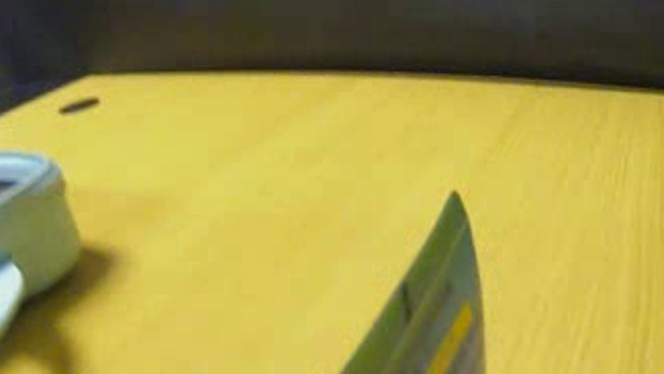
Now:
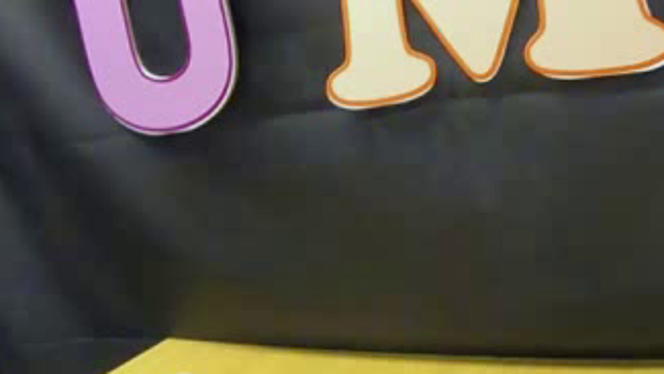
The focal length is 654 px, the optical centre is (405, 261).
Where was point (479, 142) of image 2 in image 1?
out of view
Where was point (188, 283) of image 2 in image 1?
[110, 17]
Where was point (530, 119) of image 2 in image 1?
out of view
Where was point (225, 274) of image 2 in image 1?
[140, 4]
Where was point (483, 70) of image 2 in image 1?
out of view
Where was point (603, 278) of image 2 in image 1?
out of view
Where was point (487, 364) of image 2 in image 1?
[387, 80]
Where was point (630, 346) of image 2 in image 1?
[538, 67]
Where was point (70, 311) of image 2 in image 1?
out of view
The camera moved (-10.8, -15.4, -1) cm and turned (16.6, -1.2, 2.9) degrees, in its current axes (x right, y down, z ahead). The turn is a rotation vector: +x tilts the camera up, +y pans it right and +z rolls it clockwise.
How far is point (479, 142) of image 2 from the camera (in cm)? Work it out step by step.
Same point in image 1: out of view, so can't triangulate
Depth ~ 69.1 cm
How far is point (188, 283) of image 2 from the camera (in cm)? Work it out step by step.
Same point in image 1: (110, 17)
Lens distortion: too large to triangulate
Depth ~ 87.4 cm
